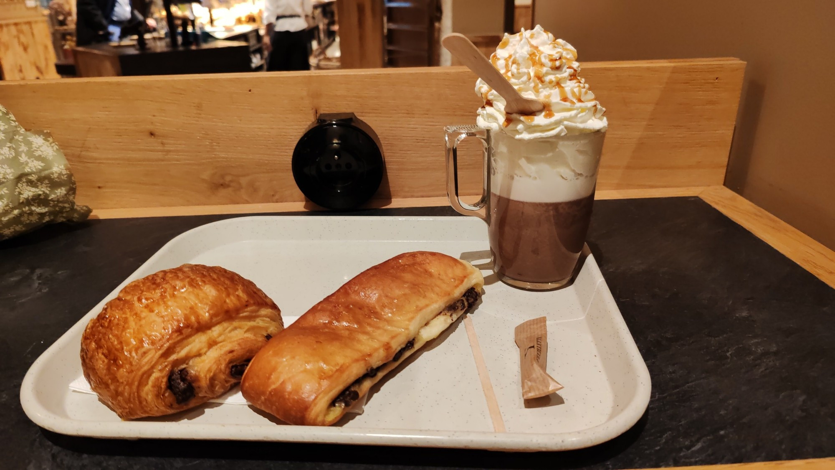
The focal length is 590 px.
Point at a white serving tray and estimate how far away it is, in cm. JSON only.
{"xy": [421, 381], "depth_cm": 34.9}
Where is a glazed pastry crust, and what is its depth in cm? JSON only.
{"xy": [352, 335], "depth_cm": 34.3}
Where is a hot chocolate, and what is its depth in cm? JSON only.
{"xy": [534, 161], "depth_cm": 38.7}
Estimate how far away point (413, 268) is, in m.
0.399
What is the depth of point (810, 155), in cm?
49.9
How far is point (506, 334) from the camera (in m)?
0.388
